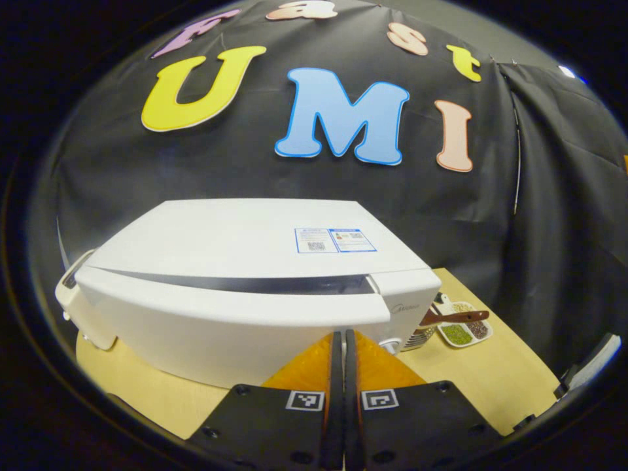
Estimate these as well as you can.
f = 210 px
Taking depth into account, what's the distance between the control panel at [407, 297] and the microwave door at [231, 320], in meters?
approx 0.157 meters
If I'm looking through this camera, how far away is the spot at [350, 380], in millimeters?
Around 74 millimeters.
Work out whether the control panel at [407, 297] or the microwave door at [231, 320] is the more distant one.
The control panel, it's more distant.
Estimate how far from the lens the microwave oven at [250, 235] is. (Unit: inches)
Approximately 9.7 inches.
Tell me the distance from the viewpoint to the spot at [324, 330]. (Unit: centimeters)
It's roughly 13.6 centimeters from the lens.
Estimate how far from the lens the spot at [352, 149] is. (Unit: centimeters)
Its depth is about 51.0 centimeters.
